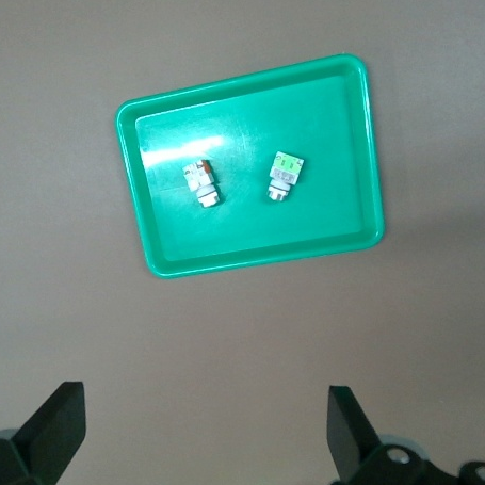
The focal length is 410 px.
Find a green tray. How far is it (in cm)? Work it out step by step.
Pixel: (306, 110)
Edge pixels: (133, 199), (373, 147)
Size in the image = √((373 - 133)² + (199 - 147)²) = 246 px
True size ≈ 33.4 cm
Distance = focal length · true size / size in the image = 410 · 33.4 / 246 = 55.7 cm
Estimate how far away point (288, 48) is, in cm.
54.3
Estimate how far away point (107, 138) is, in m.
0.594
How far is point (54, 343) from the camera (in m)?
0.678
